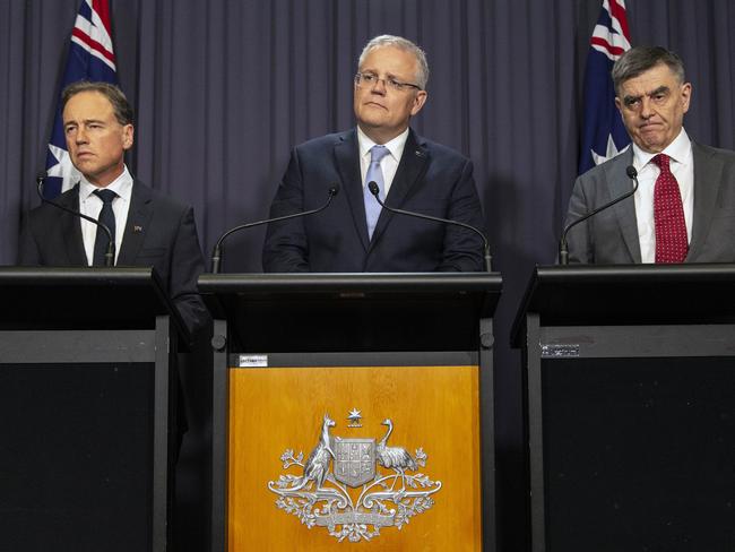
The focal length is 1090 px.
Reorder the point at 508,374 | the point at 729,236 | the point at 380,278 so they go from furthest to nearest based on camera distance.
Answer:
the point at 508,374 → the point at 729,236 → the point at 380,278

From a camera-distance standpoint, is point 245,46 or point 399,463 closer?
point 399,463

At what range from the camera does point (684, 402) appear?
2312mm

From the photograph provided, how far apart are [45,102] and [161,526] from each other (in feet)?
7.61

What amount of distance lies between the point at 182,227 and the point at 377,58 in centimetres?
82

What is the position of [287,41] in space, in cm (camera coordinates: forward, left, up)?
(422, 31, 91)

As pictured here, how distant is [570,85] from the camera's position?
13.8 feet

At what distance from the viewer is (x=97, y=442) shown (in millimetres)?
2371

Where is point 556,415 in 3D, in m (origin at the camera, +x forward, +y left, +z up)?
(2.32, -0.40, -0.30)

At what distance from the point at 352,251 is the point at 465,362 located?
91cm

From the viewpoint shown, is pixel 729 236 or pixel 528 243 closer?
pixel 729 236

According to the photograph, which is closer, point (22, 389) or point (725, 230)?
point (22, 389)

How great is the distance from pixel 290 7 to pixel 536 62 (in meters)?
0.98

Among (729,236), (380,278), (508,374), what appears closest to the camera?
(380,278)

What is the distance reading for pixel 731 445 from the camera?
90.4 inches

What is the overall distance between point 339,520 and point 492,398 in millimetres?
417

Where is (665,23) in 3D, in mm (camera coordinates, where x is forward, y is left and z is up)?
(4270, -1168, 991)

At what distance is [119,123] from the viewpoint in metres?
3.52

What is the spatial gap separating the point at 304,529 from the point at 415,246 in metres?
1.15

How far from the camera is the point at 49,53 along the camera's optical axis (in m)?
4.19

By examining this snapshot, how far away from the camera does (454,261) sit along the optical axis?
3135 millimetres

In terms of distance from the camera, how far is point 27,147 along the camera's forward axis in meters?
4.13

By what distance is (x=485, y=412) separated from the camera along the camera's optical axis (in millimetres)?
2338
